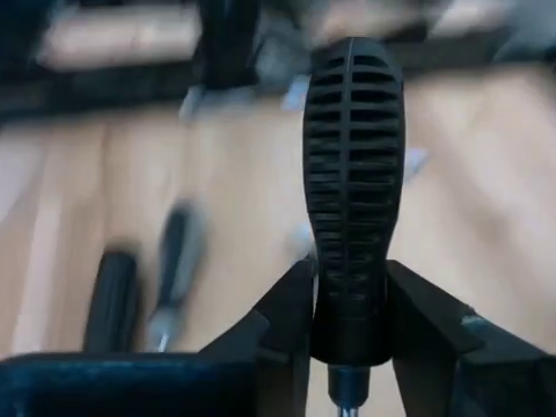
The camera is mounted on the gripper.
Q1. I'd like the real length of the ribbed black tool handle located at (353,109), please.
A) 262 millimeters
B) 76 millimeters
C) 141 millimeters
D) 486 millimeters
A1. B)

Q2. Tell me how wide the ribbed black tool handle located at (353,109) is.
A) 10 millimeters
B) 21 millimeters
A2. B)

